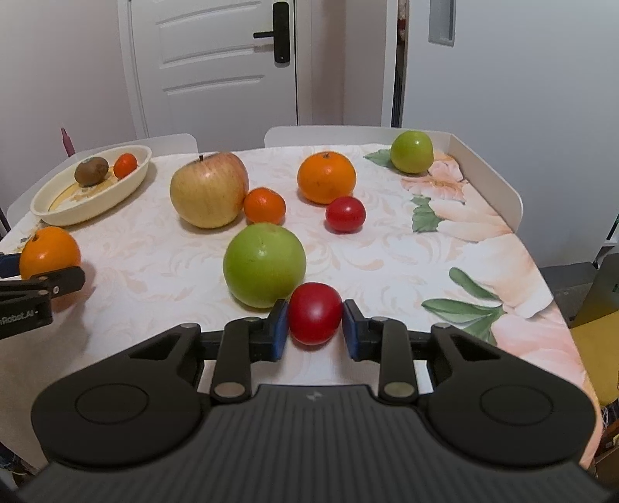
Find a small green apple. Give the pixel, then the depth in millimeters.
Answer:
(412, 151), 312 millimeters

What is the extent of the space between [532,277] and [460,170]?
0.196 m

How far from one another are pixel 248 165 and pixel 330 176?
0.477ft

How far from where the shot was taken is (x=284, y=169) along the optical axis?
0.344 meters

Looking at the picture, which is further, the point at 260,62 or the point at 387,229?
the point at 260,62

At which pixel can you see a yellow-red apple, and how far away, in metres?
(209, 189), 0.217 metres

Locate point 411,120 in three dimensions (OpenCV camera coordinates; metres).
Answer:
(0.163, -0.193, 0.427)

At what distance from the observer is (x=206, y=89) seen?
3.551 feet

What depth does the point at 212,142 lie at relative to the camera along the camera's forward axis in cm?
123.9

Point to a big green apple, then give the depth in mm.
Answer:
[264, 264], 160 mm

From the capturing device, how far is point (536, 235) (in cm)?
57.4

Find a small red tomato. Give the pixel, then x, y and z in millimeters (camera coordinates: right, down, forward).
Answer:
[314,312], at (1, 34, 129)

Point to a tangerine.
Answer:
[264,206]

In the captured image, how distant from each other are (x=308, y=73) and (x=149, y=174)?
3.064 feet

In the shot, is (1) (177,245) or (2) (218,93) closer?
(1) (177,245)

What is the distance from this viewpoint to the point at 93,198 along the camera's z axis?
24.1cm

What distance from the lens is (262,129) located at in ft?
3.955

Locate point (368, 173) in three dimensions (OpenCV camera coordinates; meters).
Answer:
(0.066, -0.076, 0.335)

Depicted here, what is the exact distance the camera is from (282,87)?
108.7cm

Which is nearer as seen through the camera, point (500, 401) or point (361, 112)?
point (500, 401)

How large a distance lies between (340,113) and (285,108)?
0.768ft

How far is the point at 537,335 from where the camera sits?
0.145m
